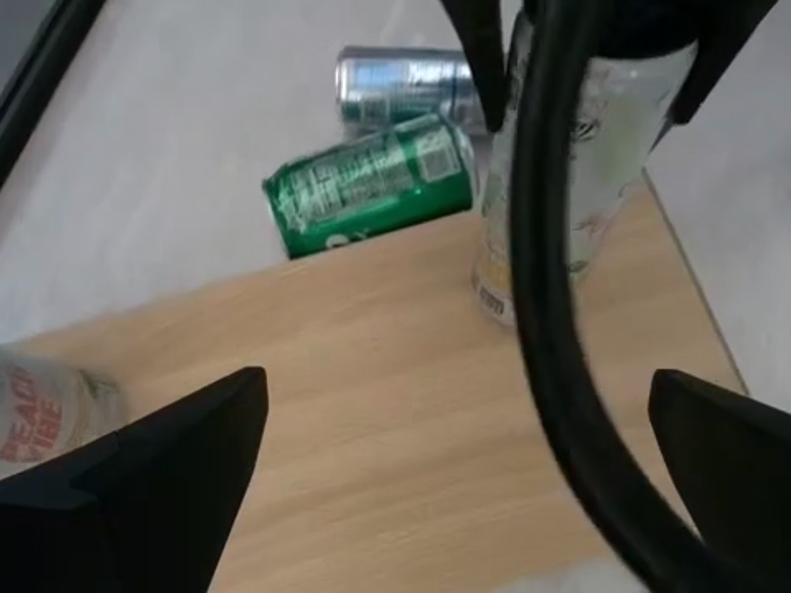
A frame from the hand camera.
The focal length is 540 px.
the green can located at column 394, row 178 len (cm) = 12.0
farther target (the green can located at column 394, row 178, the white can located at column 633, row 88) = green can
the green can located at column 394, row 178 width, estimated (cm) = 5.8
